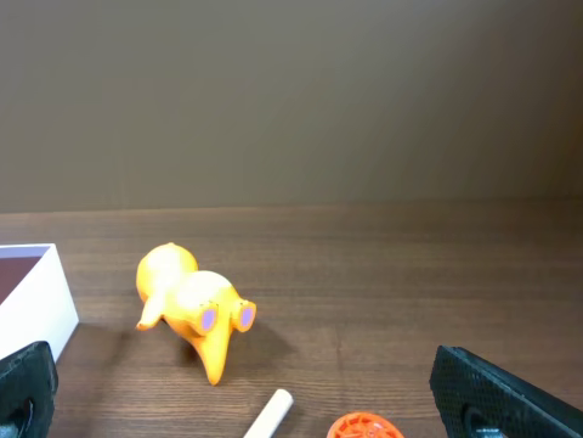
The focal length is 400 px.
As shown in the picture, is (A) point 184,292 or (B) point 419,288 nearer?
(A) point 184,292

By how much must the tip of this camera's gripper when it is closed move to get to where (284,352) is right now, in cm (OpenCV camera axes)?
(0.3, 8.5, 26.1)

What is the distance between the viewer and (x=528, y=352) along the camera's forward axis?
365mm

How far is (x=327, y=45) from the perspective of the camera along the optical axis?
0.54 meters

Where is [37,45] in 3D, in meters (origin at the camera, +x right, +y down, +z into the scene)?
(-0.350, -0.239, 0.506)

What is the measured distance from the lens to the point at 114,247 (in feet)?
1.68

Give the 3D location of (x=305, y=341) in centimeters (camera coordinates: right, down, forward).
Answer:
(1.2, 11.3, 36.9)

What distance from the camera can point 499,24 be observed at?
0.55 meters

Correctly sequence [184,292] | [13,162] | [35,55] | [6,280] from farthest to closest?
1. [13,162]
2. [35,55]
3. [6,280]
4. [184,292]

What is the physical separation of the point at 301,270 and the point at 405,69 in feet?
1.05

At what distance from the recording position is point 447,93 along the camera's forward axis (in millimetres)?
588

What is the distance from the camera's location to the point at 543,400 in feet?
0.23

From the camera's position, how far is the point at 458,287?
1.476 feet

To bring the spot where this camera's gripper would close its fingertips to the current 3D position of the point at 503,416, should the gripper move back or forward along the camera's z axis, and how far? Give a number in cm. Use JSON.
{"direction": "back", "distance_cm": 2.0}

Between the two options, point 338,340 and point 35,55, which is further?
point 35,55

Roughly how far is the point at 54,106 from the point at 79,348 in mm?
378

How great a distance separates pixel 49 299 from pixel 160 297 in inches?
3.86

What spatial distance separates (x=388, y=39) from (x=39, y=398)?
1.883 ft

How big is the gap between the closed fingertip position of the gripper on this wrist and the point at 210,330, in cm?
22.9

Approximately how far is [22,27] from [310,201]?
18.91 inches

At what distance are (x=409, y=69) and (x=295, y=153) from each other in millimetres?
197

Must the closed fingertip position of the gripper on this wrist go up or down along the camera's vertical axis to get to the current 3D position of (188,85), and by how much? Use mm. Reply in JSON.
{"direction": "up", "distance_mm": 224}

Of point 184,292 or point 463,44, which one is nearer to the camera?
point 184,292

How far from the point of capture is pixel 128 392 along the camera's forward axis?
0.31m

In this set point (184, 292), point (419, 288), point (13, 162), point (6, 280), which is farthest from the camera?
point (13, 162)

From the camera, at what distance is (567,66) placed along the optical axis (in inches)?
23.05

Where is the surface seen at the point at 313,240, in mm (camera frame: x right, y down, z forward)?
(29, 29, 541)
